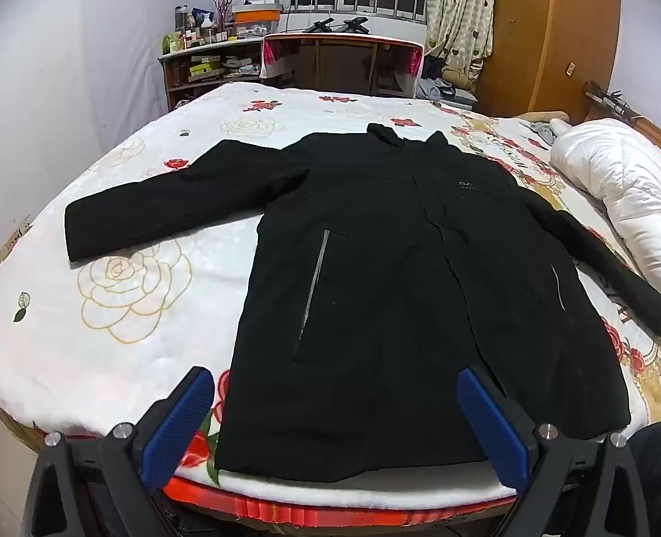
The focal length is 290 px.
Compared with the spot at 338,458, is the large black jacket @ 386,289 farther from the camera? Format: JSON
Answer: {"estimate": true}
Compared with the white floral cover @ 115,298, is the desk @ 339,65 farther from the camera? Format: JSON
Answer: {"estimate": true}
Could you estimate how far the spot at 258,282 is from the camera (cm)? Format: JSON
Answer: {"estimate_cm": 31.2}
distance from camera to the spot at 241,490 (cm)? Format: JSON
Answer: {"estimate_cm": 18.1}
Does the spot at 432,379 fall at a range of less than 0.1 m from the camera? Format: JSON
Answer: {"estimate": false}
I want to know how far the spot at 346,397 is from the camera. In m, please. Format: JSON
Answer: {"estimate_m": 0.222}
